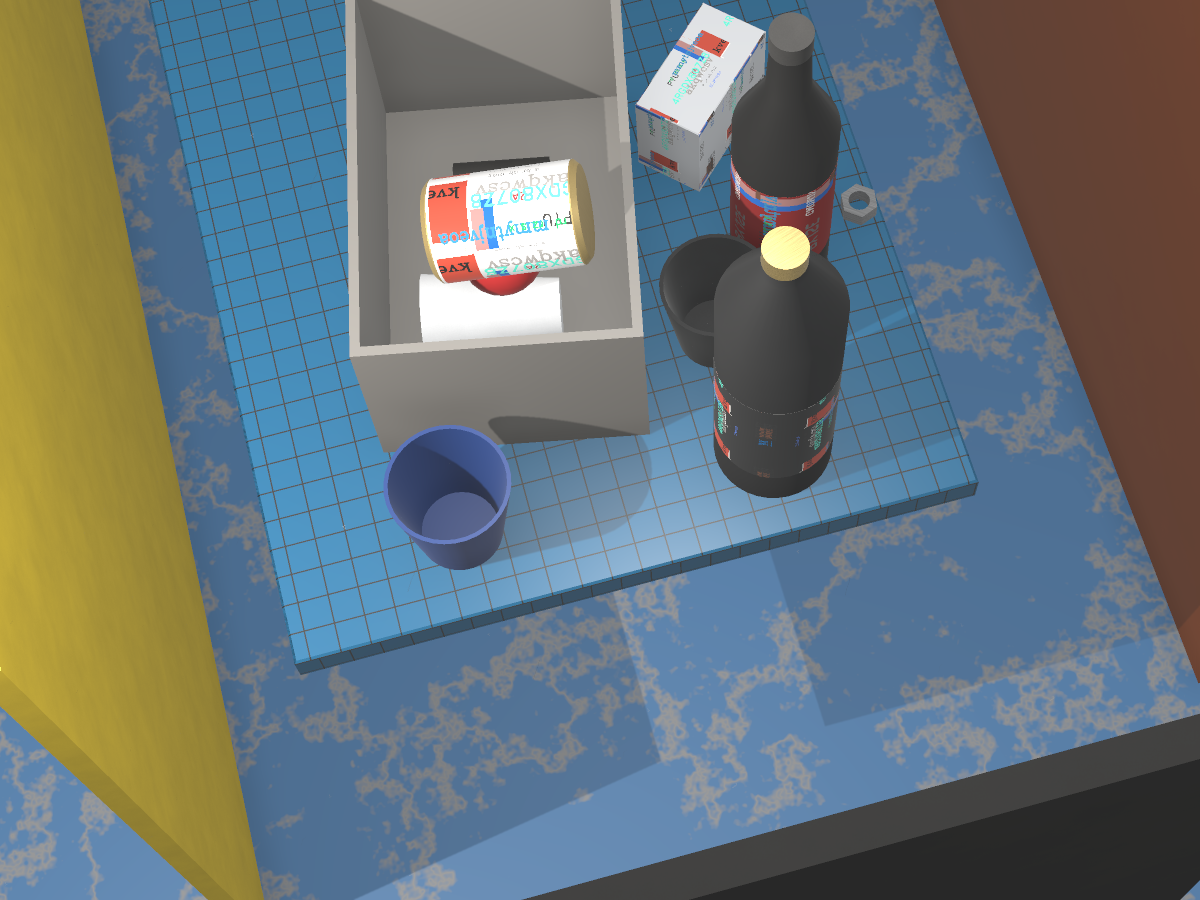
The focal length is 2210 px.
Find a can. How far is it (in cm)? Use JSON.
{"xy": [507, 221], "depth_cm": 150.9}
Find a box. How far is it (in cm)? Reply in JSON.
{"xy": [698, 96], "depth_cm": 166.3}
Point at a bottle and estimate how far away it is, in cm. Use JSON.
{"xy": [785, 144], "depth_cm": 150.6}
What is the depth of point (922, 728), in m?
2.37
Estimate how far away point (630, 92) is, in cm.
176.9
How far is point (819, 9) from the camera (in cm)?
272.0
